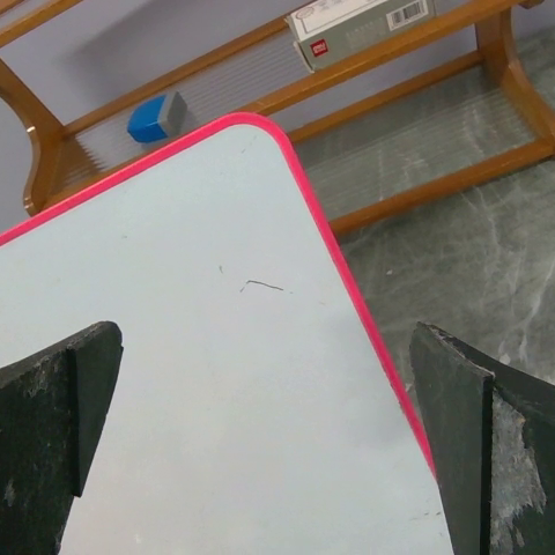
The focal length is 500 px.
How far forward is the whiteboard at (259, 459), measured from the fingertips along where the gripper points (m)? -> 0.027
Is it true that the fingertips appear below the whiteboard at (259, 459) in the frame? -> no
